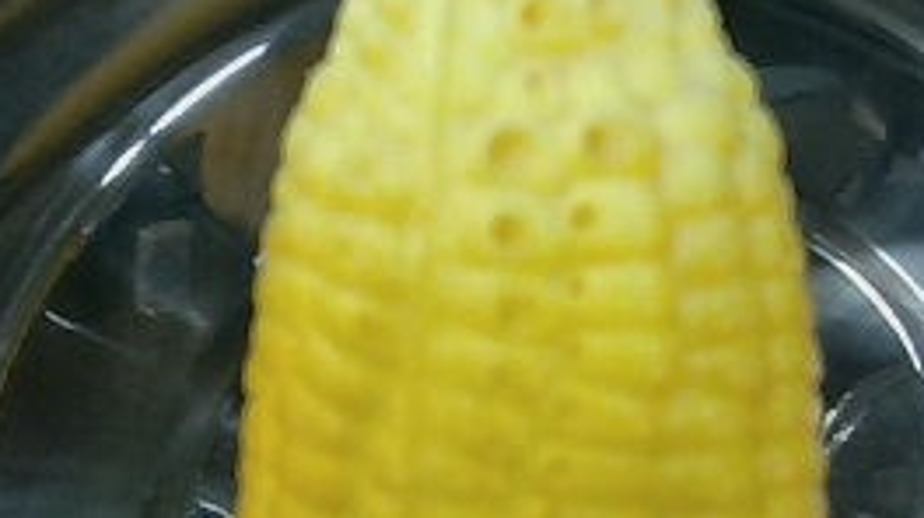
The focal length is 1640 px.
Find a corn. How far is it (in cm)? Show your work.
Pixel: (533, 481)
Endpoints: (253, 339), (813, 339)
Apparent size = 813 - 253 = 560 px
Physical size: about 4.1 cm
Distance = focal length * physical size / apparent size = 1640 * 4.1 / 560 = 12.0 cm
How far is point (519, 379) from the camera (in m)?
0.112
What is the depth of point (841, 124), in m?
0.242
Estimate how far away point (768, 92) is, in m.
0.239
